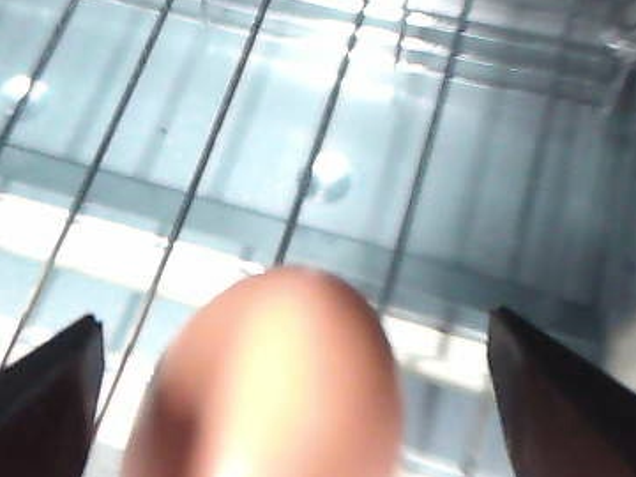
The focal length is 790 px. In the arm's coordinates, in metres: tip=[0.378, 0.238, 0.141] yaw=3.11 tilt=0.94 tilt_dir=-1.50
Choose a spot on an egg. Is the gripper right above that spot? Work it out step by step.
Egg: at (264, 431)
Spot straight below the gripper: (301, 337)
Error right in the image ≈ -0.004 m
Error up in the image ≈ -0.016 m
Image right, in the arm's axes = (cos(yaw), sin(yaw)) = (cos(3.11), sin(3.11)) = (-1.000, 0.032)
Image up, in the arm's axes = (-sin(yaw), cos(yaw)) = (-0.032, -1.000)
Move = error right × image right + error up × image up = -0.004 × (-1.000, 0.032) + (-0.016) × (-0.032, -1.000) = (0.005, 0.016) m
New position = tip + move = (0.378, 0.238) + (0.005, 0.016) = (0.383, 0.254) m
Length of the move = √(0.005² + 0.016²) = 0.017 m
Lined up (within 0.02 m)? 0.017 < 0.02, so yes
